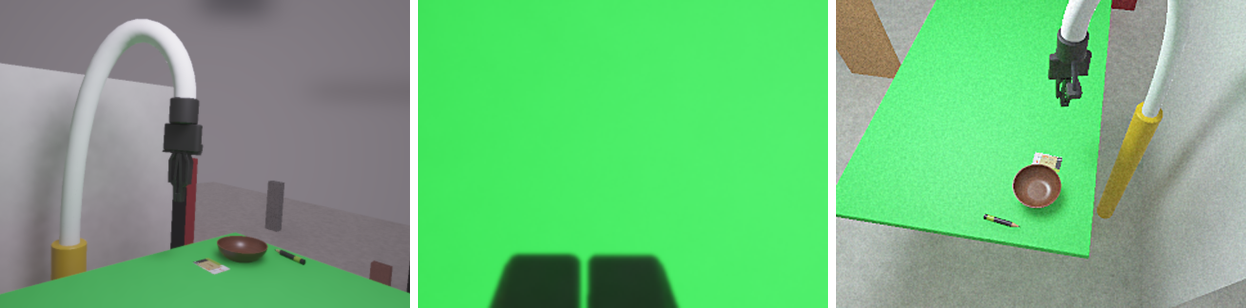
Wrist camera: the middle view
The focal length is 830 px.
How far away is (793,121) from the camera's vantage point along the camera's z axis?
0.297 meters

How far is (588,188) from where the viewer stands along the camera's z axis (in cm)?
30.1

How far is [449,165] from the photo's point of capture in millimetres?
295

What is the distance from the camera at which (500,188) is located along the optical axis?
29.9 centimetres

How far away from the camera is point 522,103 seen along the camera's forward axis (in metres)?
0.289
